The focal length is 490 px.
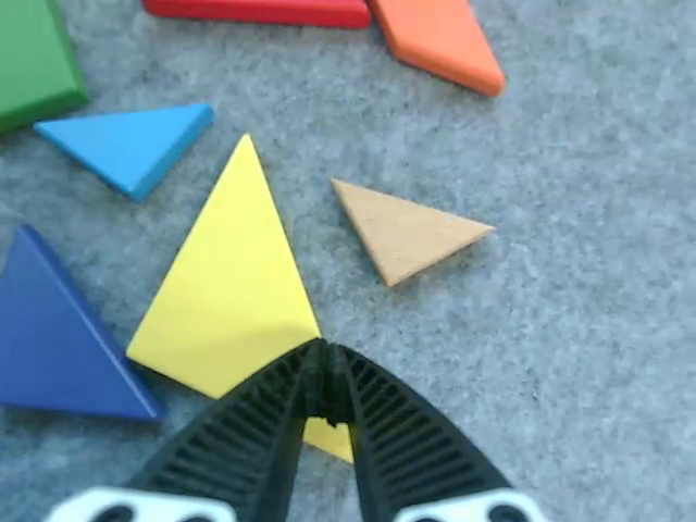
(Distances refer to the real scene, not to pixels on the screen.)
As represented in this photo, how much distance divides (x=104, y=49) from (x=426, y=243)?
4.43 inches

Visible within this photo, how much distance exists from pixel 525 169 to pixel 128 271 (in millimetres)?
119

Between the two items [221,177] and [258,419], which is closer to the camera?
[258,419]

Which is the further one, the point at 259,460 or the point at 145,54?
the point at 145,54

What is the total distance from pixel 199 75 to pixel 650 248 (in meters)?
0.144

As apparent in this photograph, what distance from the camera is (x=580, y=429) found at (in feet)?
0.450

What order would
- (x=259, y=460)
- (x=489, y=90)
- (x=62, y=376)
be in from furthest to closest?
(x=489, y=90) > (x=62, y=376) > (x=259, y=460)

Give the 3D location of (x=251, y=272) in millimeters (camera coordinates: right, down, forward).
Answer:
(-29, 3, 131)

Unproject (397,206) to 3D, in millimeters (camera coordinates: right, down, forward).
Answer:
(10, -15, 134)

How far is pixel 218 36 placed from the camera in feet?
0.493

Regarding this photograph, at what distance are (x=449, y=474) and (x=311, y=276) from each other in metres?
0.072

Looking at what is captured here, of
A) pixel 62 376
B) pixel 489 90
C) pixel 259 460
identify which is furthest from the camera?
pixel 489 90

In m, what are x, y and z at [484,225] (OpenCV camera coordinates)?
(0.034, -0.010, 0.135)

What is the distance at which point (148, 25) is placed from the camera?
0.150 m

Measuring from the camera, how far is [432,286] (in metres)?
0.141

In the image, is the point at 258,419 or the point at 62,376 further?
the point at 62,376

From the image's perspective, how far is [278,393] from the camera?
105 mm

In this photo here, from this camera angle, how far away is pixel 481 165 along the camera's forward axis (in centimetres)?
14.8

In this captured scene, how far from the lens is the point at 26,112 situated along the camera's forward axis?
0.455ft

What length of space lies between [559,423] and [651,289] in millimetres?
48

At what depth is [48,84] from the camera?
13.6cm

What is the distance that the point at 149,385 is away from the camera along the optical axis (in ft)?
0.438

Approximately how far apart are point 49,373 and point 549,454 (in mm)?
134
